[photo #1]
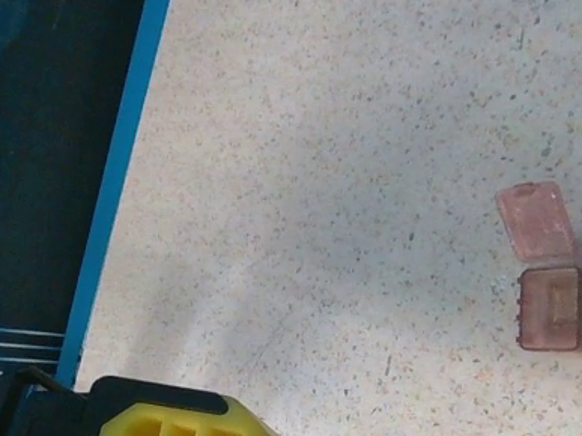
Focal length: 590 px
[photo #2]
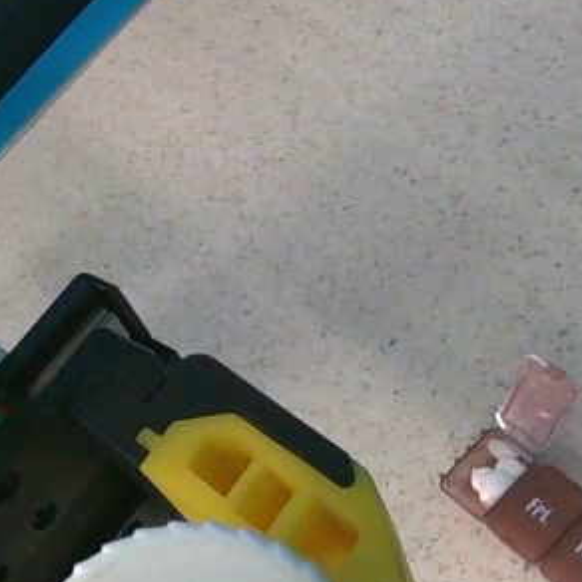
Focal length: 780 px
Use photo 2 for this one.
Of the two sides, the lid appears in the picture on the right.
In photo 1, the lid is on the right.
